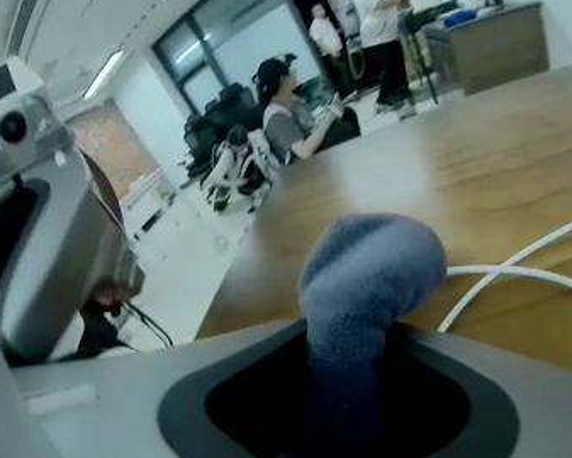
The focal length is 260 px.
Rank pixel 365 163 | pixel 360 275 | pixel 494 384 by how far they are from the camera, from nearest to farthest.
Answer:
pixel 494 384 → pixel 360 275 → pixel 365 163

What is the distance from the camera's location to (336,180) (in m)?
0.30

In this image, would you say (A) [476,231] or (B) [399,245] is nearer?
(B) [399,245]

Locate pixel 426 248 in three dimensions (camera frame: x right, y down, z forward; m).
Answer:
(0.057, 0.009, 0.096)

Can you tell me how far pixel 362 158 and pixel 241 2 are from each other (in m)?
4.87

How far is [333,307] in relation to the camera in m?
0.09

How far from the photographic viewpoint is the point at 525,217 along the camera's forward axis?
12.1 cm

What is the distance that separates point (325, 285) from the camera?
9.5 centimetres

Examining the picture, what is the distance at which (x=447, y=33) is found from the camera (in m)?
0.84

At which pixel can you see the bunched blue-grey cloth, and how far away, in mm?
[372,263], 94 mm

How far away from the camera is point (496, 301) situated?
0.348 feet

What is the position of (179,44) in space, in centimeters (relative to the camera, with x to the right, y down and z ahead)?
(-217.5, -335.0, 413.0)

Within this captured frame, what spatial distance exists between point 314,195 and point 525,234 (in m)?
0.22

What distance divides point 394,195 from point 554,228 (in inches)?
5.31

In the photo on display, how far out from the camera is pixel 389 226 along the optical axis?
0.337 feet

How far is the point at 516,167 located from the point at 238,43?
16.325 ft

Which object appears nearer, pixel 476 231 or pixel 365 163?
pixel 476 231

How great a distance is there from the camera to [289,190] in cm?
35.5
